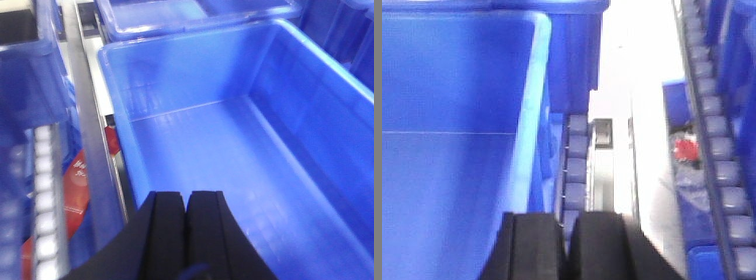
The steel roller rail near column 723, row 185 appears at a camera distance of 55.7 centimeters.
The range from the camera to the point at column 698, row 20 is 77.3 centimeters.
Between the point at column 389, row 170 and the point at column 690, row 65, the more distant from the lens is the point at column 690, row 65.
